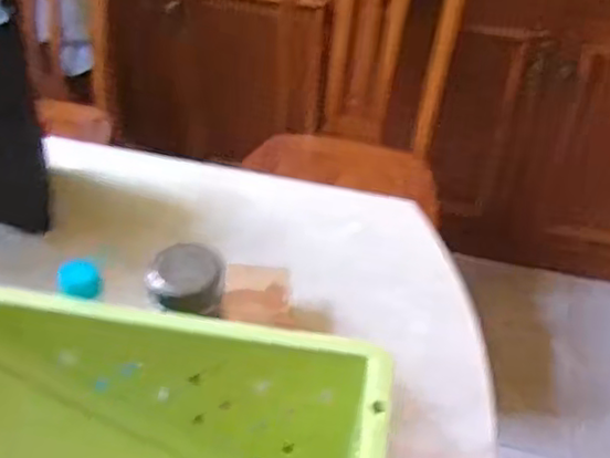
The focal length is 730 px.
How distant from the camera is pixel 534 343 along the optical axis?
198.7 centimetres

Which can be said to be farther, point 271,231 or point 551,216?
point 551,216

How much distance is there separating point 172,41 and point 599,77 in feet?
3.411

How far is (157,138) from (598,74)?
1.103 meters

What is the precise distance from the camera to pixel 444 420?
78.8cm

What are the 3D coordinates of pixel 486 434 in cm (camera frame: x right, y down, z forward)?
(18.8, 21.2, 74.9)

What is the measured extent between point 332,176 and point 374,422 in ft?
4.378

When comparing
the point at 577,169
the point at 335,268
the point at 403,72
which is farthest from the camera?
the point at 577,169

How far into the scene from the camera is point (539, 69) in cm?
173.5

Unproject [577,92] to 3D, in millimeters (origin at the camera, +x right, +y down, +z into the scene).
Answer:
(660, -331, 1747)

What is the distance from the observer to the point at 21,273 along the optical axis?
0.823m

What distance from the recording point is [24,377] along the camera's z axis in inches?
22.31

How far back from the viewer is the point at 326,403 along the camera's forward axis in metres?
0.651

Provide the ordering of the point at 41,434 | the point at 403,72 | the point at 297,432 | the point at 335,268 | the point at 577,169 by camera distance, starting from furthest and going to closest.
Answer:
the point at 577,169 → the point at 403,72 → the point at 335,268 → the point at 297,432 → the point at 41,434

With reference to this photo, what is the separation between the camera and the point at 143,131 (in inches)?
74.80

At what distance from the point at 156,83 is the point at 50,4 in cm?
29.9

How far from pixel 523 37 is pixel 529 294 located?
27.67 inches

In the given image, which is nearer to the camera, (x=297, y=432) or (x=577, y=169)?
(x=297, y=432)

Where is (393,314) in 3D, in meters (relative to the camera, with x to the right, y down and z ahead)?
(0.114, 0.110, 0.936)

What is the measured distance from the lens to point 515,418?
1.966 m

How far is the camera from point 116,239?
1016 mm

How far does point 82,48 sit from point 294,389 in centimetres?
140.3
